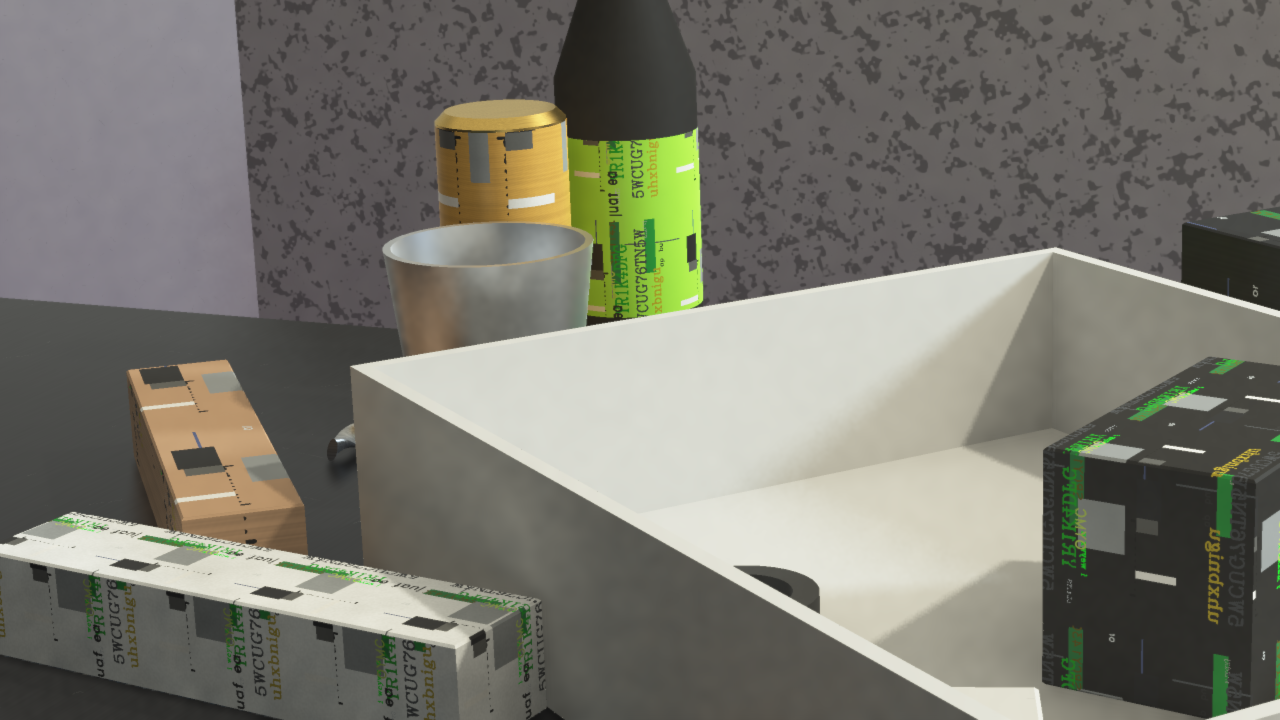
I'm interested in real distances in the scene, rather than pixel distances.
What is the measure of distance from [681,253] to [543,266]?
0.509ft

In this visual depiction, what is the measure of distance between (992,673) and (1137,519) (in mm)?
74

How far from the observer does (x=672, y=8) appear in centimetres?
153.0

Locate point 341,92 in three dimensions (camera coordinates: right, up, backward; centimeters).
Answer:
(-18.9, 16.9, -163.8)

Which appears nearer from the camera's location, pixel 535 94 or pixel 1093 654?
pixel 1093 654

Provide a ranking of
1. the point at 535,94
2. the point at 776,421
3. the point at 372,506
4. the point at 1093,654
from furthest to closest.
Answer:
the point at 535,94 → the point at 776,421 → the point at 372,506 → the point at 1093,654

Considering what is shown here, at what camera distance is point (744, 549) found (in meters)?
0.905

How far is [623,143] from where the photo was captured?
1.065 meters

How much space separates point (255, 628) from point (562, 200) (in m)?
0.308

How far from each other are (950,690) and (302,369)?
24.92 inches

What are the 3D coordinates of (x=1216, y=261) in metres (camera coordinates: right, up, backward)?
(0.232, 0.040, -1.041)

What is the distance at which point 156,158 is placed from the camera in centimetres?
385.5

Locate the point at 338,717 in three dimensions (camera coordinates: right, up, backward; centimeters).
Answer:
(-9.0, -10.6, -76.8)

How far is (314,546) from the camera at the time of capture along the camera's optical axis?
93.7 cm

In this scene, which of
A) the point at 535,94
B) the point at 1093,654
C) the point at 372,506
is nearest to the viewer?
the point at 1093,654

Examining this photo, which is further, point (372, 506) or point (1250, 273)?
point (1250, 273)

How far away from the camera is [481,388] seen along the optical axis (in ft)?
2.971

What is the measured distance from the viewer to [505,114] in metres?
1.024

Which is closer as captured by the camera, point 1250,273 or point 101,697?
point 101,697

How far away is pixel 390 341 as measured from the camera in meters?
1.221

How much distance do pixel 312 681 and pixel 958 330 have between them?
336 millimetres

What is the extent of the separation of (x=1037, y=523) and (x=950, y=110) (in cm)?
59.1

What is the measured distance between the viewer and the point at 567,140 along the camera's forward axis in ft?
3.534
